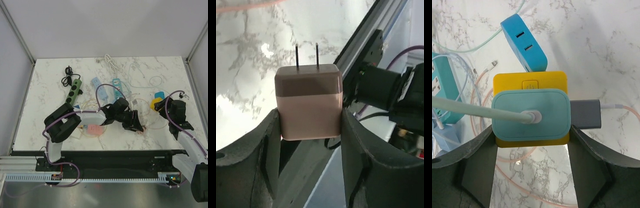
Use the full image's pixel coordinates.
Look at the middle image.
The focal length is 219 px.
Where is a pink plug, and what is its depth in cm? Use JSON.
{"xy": [309, 99], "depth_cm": 12.7}
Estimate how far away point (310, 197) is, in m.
0.348
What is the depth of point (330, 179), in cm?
40.5
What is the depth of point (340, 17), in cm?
27.0
